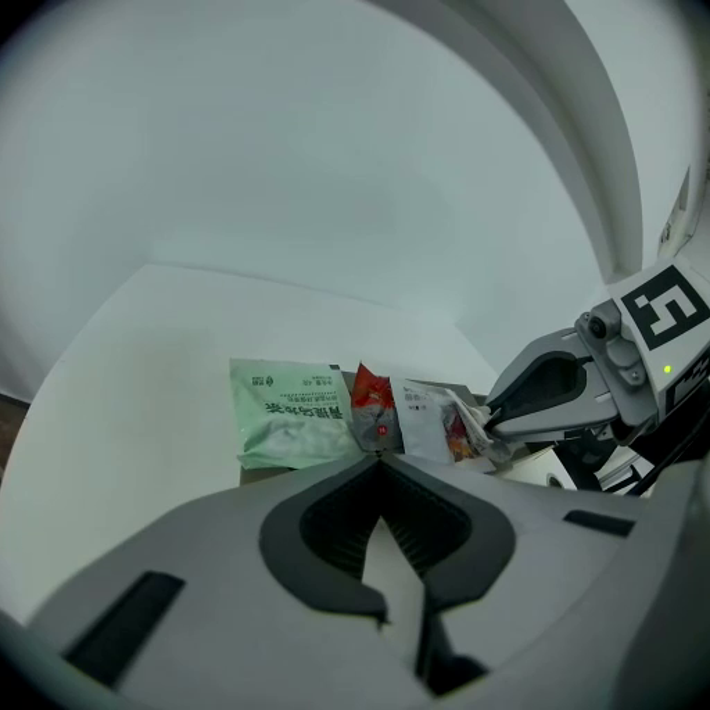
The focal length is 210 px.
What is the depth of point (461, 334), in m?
0.604
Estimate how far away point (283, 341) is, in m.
0.280
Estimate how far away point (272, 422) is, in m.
0.115
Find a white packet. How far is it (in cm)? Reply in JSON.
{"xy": [422, 415], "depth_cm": 17.0}
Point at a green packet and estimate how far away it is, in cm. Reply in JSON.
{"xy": [287, 412], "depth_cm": 12.7}
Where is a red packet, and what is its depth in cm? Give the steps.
Position in the image: (373, 402)
Edges: (351, 410), (394, 404)
Size in the image = √((394 - 351)² + (410 - 404)²) = 43 px
Physical size ≈ 3.5 cm
Distance from the camera = focal length · physical size / size in the image = 210 · 3.5 / 43 = 17.1 cm
